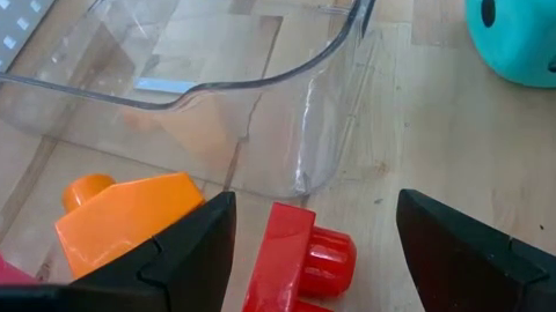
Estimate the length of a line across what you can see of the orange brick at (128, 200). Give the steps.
Actual size ≈ 6.2 cm
Opposite edges: (59, 239), (180, 172)
Apparent size = √((180 - 59)² + (239 - 172)²) = 138 px
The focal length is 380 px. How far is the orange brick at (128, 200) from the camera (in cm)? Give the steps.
Depth = focal length · actual size / apparent size = 380 · 6.2 / 138 = 17.1 cm
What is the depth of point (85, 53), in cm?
27.7
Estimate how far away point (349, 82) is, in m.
0.23
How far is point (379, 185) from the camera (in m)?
0.19
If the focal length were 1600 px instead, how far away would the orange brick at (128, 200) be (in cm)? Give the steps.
Depth = focal length · actual size / apparent size = 1600 · 6.2 / 138 = 71.9 cm
